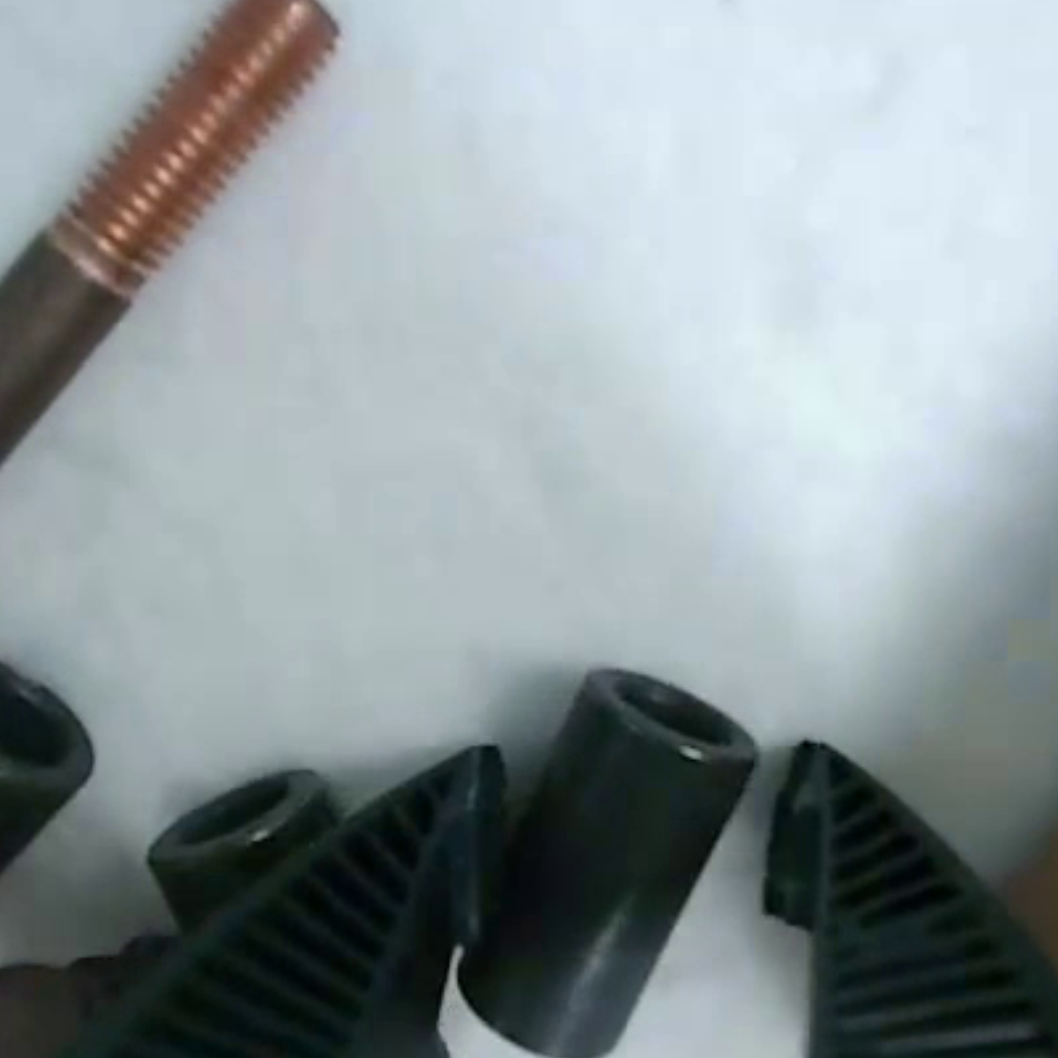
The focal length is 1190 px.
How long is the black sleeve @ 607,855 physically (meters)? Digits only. 0.038
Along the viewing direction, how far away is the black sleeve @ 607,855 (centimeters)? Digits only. 11.2
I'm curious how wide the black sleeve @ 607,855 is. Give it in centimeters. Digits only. 1.8
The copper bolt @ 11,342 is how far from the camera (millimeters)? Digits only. 101
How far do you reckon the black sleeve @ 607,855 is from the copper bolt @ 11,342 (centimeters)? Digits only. 6.9
